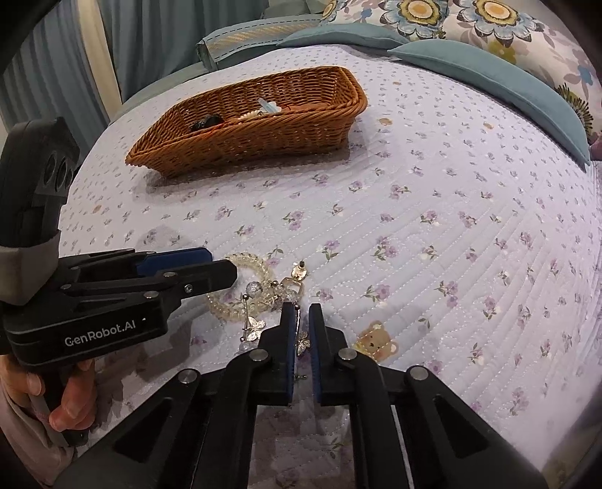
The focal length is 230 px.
(1) Calculate the distance from the surface at <206, 72> to the surface at <126, 154>.
[A] 541 mm
[B] 1055 mm
Solution: [B]
(2) Checking: how far is the surface at <206, 72> from my camera right now?
[A] 477 mm
[B] 965 mm
[C] 3941 mm
[D] 1950 mm
Solution: [B]
(3) The surface at <274, 392> is it farther from camera than the surface at <235, 102>?
[A] No
[B] Yes
Solution: [A]
(4) Next: depth of the surface at <151, 381> minus depth of the surface at <113, 326>.
[A] 69 mm
[B] 48 mm
[C] 24 mm
[D] 34 mm
Solution: [B]
(5) What's the as-the-crow-flies distance from the surface at <113, 326> to the surface at <235, 102>?
[A] 596 mm
[B] 362 mm
[C] 220 mm
[D] 133 mm
Solution: [B]
(6) Calculate the distance from the surface at <234, 309> to the surface at <151, 381>.
[A] 129 mm
[B] 80 mm
Solution: [B]
(7) Which one is more in the foreground, the surface at <126, 154> or the surface at <234, 309>?
[A] the surface at <234, 309>
[B] the surface at <126, 154>
Solution: [A]
